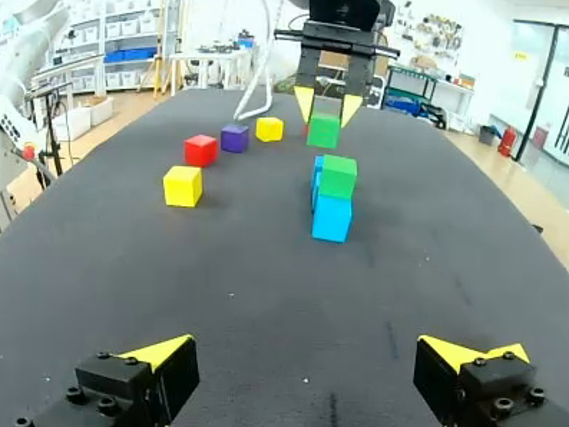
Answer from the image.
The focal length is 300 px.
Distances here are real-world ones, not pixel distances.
The segment joining pixel 204,0 and pixel 184,364 has a length of 479.1 centimetres.
The camera's distance to pixel 204,0 comes out to 349.8 centimetres.
In this image, the depth of pixel 184,364 is roughly 9.0 centimetres.
From the lens, pixel 270,184 is about 34.4 centimetres away.
Pixel 356,123 appears at a camera distance of 60.4 centimetres.
From the lens, pixel 136,75 is about 396.5 centimetres away.
Pixel 341,152 sits deeper in the scene than pixel 293,172, by 8.0 centimetres.
